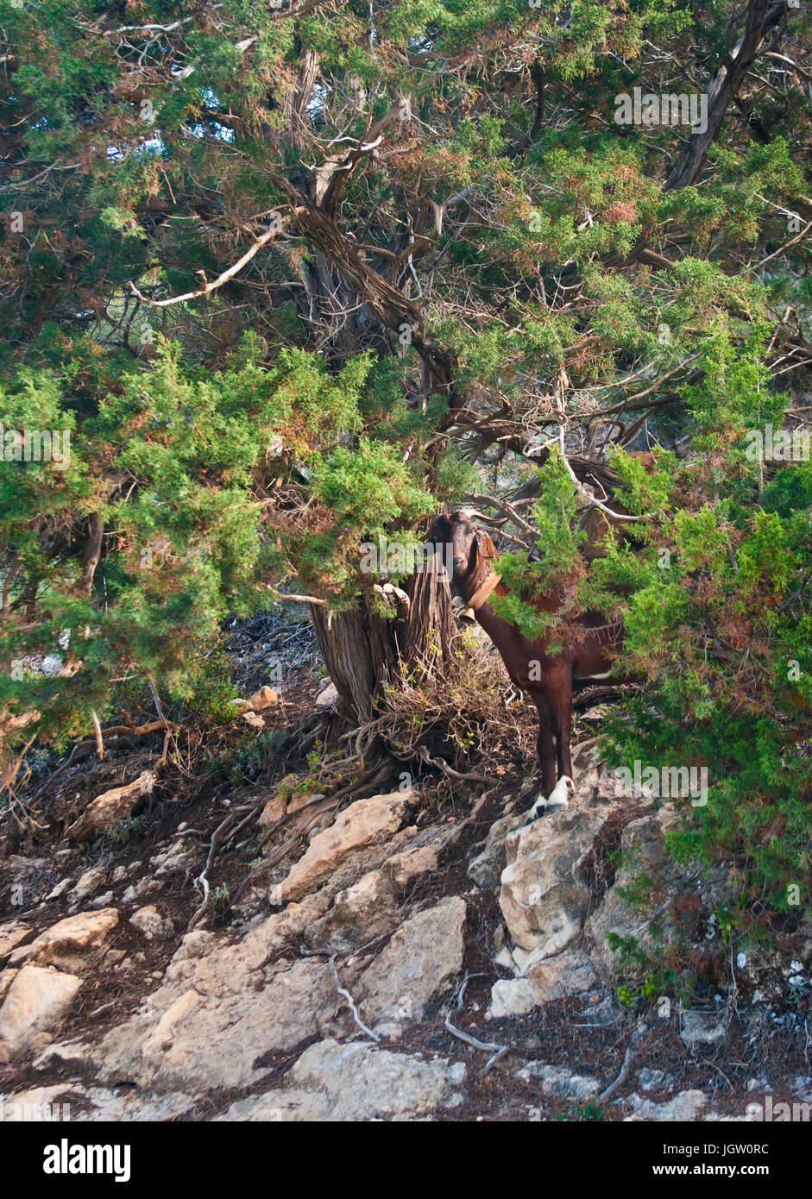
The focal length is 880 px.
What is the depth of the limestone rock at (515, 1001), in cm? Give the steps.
Endpoints: (490, 999), (539, 999)
Physical size ≈ 29.1 cm
Apparent size = 539 - 490 = 49 px
Distance = focal length * physical size / apparent size = 880 * 29.1 / 49 = 522.6 cm
